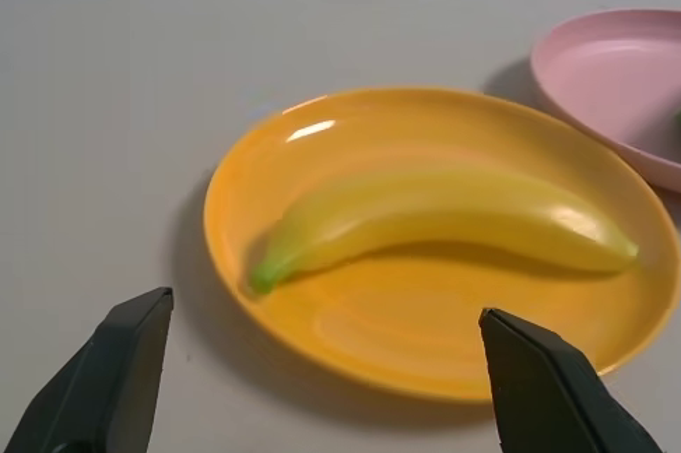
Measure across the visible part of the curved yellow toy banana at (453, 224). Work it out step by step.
True size ≈ 14.2 cm
Endpoints: (269, 235), (604, 215)
Apparent size = sqrt((604 - 269)^2 + (235 - 215)^2) = 336 px
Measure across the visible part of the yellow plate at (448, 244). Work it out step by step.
True size ≈ 19.2 cm
Endpoints: (209, 244), (678, 244)
Apparent size = 678 - 209 = 469 px
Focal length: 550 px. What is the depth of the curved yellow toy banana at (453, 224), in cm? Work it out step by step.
Depth = focal length * true size / apparent size = 550 * 14.2 / 336 = 23.2 cm
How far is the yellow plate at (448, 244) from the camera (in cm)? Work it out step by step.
Depth = focal length * true size / apparent size = 550 * 19.2 / 469 = 22.5 cm
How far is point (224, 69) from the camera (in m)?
0.36
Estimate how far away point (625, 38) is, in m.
0.35
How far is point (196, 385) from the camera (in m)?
0.21
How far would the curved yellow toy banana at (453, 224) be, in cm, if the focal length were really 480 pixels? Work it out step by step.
Depth = focal length * true size / apparent size = 480 * 14.2 / 336 = 20.3 cm
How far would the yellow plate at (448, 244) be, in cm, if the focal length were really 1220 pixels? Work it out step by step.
Depth = focal length * true size / apparent size = 1220 * 19.2 / 469 = 49.9 cm
